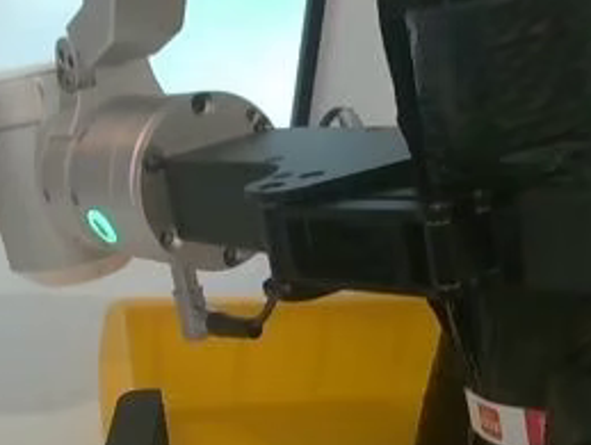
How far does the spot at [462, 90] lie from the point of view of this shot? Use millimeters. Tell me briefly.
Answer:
I'd estimate 170 millimeters.
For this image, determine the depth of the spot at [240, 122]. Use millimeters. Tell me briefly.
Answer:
That's 293 millimeters.
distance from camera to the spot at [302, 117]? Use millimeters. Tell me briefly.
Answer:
The camera is 968 millimeters from the spot at [302, 117].
